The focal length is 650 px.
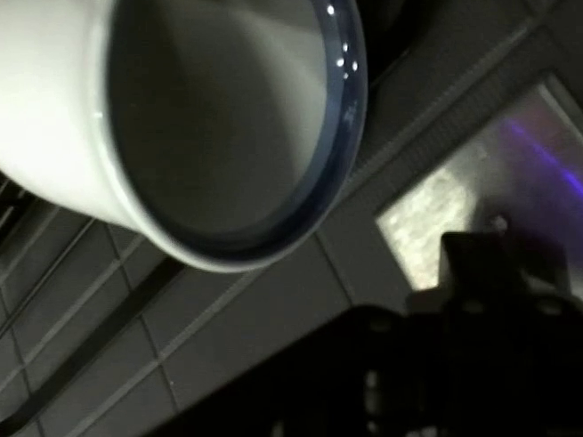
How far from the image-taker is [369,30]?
19.9 centimetres

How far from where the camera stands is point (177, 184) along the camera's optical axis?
170 millimetres

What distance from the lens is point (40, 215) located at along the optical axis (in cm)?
33.9

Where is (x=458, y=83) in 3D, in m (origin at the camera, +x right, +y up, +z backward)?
(0.048, 0.039, -0.181)

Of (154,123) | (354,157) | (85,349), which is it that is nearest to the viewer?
(154,123)

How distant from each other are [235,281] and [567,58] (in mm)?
140

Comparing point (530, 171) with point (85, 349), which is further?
point (85, 349)

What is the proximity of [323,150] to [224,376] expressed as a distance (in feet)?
0.334

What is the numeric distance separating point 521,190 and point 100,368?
0.706ft

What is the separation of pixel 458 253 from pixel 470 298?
0.025m

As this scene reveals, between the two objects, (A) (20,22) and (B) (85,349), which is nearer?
(A) (20,22)

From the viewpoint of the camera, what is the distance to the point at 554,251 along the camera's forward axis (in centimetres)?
16.0

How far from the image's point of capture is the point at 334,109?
195 millimetres

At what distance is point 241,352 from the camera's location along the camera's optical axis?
0.798 ft

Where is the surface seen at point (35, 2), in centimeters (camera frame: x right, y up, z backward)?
(-6.0, 5.1, -15.9)

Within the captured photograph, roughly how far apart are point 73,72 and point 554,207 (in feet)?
0.382

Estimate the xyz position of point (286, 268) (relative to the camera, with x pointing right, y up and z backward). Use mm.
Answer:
(-2, -17, -228)

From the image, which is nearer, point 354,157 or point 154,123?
point 154,123

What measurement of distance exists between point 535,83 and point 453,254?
0.053 meters

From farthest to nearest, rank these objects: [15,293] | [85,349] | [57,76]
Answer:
[15,293]
[85,349]
[57,76]

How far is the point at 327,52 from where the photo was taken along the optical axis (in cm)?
19.3

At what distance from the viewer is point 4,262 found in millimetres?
365

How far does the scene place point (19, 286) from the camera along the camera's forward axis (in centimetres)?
35.4
